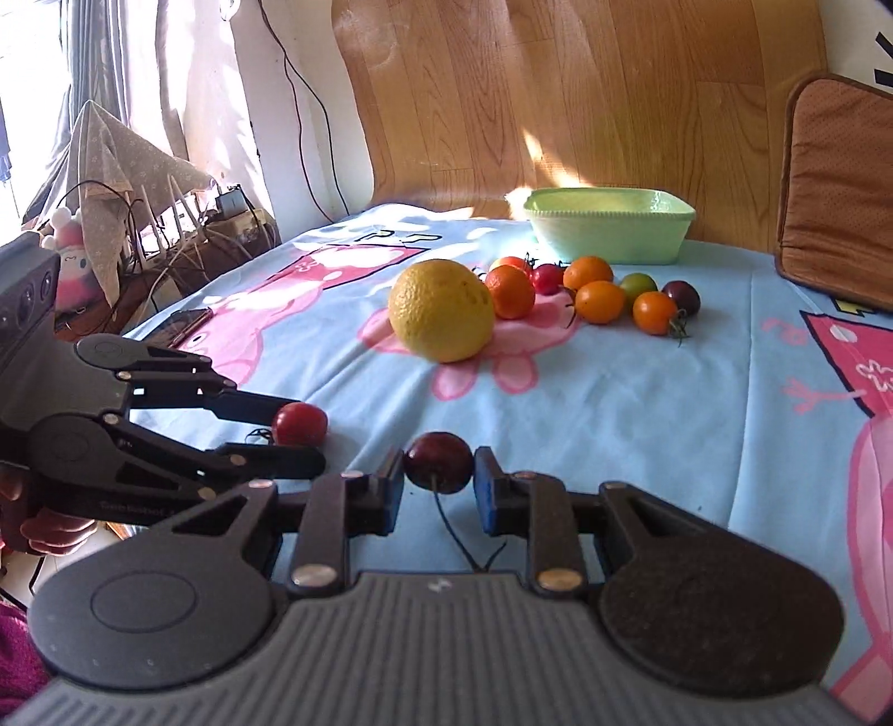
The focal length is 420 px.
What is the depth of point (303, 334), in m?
0.34
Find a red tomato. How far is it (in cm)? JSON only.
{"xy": [300, 425], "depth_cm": 20.5}
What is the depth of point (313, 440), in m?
0.21
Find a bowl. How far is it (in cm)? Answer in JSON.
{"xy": [609, 232], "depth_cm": 34.1}
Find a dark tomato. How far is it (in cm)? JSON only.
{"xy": [438, 462], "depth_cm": 13.6}
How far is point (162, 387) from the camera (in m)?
0.19
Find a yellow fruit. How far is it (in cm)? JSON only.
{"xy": [441, 310], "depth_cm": 23.1}
